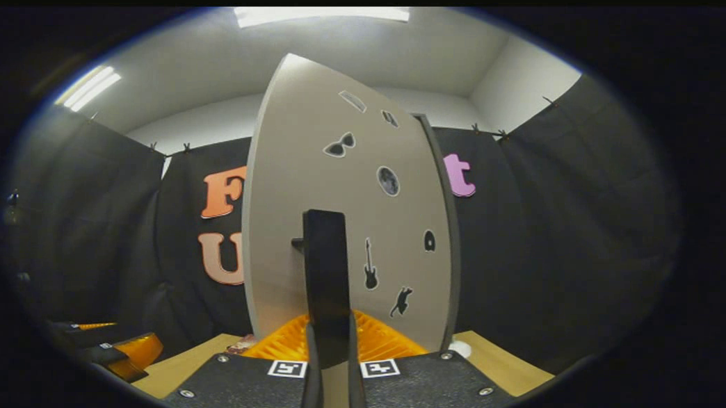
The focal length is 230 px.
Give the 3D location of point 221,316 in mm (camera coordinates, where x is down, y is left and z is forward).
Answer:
(583, 641, 736)

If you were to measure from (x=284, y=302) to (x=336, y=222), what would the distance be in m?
0.066

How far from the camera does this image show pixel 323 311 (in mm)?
114

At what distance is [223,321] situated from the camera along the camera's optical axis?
730 millimetres

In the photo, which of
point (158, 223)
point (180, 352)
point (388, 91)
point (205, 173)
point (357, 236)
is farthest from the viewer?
point (388, 91)

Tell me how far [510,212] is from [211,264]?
152.8cm

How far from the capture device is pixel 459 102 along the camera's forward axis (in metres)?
2.551

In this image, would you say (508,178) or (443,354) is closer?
(443,354)

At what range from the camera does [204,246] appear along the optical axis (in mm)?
822

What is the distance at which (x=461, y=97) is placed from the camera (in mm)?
2596

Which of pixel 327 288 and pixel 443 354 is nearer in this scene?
pixel 443 354

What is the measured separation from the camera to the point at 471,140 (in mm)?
1190

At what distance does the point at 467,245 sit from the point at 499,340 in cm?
61.8

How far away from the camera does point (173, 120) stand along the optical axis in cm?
181.5

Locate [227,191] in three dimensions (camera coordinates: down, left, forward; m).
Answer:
(-0.085, 0.656, 0.930)

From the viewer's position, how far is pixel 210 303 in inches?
29.48

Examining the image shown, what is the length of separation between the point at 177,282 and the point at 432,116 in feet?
9.541

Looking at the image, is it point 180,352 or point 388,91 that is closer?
point 180,352

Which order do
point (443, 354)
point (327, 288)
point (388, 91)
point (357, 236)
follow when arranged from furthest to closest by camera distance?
1. point (388, 91)
2. point (357, 236)
3. point (327, 288)
4. point (443, 354)

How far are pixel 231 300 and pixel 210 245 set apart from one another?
1.028ft

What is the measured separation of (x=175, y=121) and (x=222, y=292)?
2.557 metres

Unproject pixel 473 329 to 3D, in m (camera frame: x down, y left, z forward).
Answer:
(0.639, -0.554, 0.786)

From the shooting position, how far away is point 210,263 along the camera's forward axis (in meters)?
0.803
